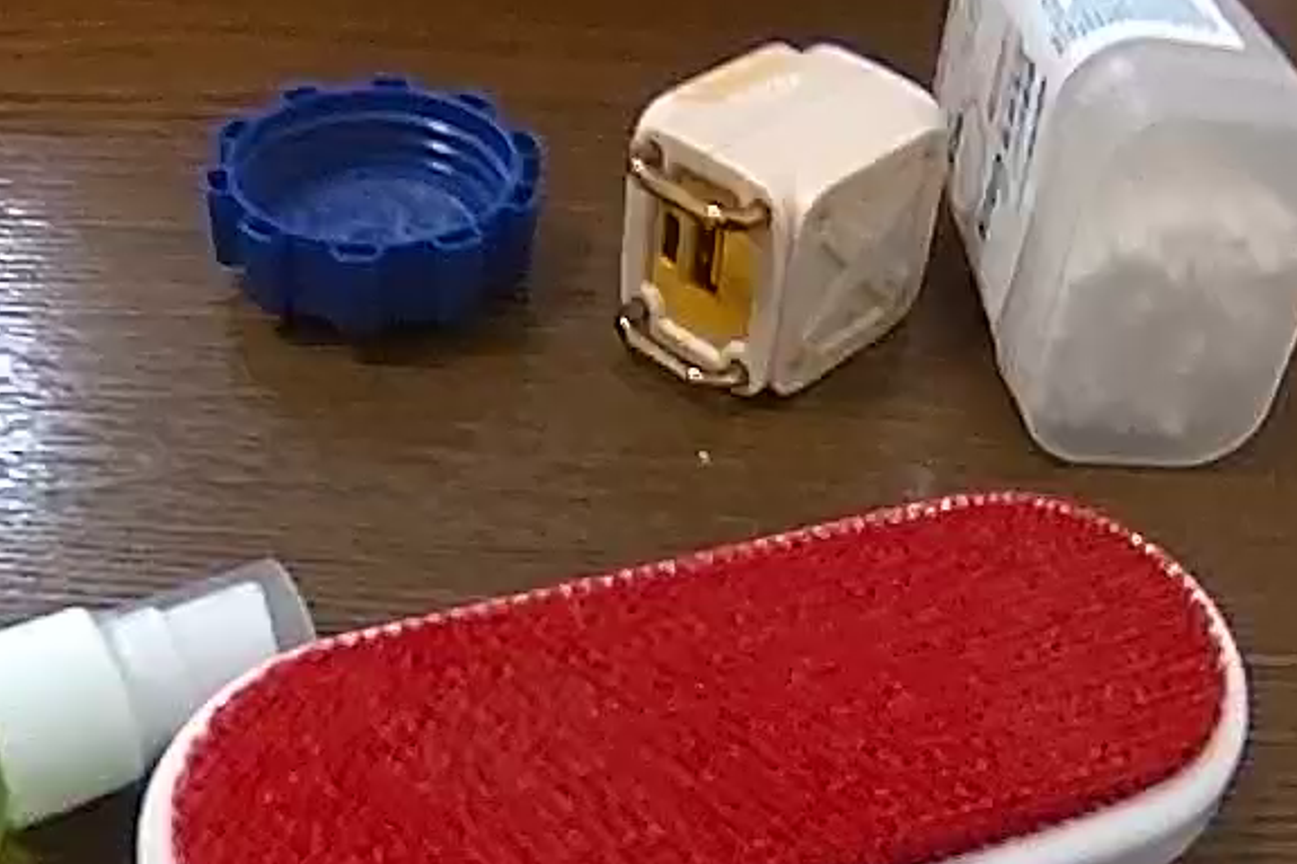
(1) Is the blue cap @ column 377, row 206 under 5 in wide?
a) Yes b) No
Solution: a)
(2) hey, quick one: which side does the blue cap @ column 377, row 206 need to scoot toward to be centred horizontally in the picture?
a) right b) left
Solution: a)
